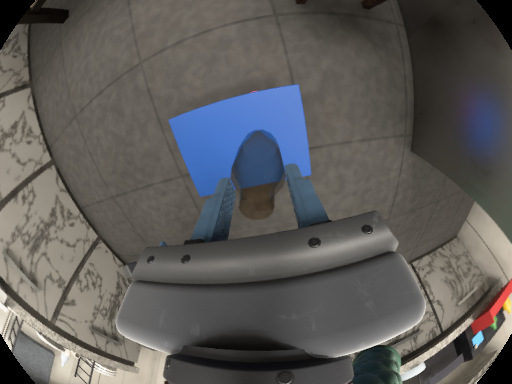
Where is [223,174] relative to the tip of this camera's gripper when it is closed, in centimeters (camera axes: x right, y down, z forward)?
(-10.4, -4.4, 38.7)

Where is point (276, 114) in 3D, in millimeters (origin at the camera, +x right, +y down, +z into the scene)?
(55, -207, 438)

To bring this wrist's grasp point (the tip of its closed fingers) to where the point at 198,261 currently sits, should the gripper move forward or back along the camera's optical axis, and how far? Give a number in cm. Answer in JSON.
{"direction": "back", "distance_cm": 9.0}

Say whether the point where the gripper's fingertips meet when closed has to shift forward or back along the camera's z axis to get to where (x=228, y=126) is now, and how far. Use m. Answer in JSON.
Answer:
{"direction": "forward", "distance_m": 0.305}

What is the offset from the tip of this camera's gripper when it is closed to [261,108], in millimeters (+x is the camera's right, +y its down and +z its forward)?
(12, -211, 277)

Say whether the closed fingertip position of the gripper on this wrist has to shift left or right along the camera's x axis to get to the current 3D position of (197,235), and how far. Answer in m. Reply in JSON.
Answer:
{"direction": "left", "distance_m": 0.036}

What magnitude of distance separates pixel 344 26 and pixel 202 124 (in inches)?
23.53

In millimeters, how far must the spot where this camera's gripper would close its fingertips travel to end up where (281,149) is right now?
365

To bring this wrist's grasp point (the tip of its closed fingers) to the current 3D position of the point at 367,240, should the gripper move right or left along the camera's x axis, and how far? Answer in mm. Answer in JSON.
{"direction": "right", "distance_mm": 36}

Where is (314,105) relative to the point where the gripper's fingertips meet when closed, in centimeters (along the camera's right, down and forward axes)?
(19.8, -28.7, 38.0)

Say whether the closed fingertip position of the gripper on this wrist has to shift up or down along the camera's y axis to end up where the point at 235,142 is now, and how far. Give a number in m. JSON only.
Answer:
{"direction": "up", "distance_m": 0.130}

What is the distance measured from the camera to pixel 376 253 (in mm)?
46

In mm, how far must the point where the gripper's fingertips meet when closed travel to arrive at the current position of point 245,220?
681

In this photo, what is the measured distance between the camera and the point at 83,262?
0.730m

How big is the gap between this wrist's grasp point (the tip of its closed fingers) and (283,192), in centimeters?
58.7

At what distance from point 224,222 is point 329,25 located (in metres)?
0.682

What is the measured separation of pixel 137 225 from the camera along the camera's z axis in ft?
2.843

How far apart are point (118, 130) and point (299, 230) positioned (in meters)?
0.835

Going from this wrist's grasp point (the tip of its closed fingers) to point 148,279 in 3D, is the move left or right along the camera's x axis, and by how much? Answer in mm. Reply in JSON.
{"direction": "left", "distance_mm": 48}

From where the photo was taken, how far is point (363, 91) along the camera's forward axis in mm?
485
